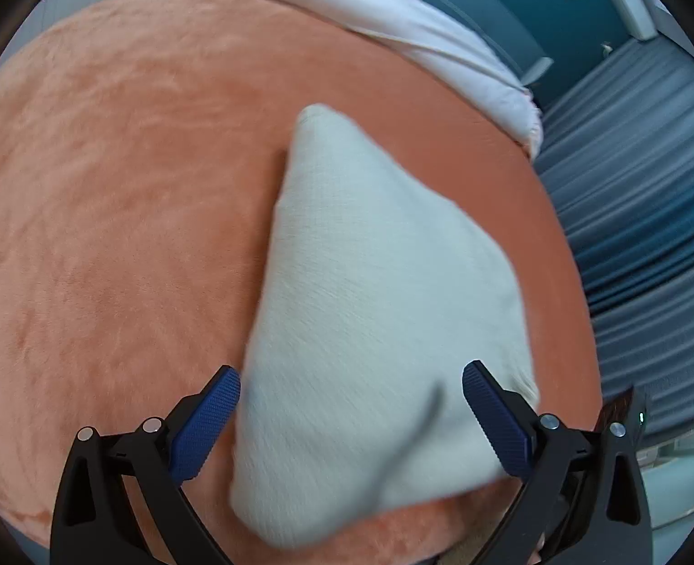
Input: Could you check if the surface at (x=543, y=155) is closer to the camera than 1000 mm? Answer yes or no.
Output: no
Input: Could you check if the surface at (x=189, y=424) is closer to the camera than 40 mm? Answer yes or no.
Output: no
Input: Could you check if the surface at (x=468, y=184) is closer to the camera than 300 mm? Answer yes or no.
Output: no
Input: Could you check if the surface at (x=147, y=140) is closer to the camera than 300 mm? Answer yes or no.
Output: yes
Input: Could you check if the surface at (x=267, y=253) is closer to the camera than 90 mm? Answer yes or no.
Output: no
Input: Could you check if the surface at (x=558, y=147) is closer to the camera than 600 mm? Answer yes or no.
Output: no
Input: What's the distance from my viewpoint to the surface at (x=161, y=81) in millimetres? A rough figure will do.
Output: 190 mm
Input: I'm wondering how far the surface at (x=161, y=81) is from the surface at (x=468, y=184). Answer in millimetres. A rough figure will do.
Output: 489 mm
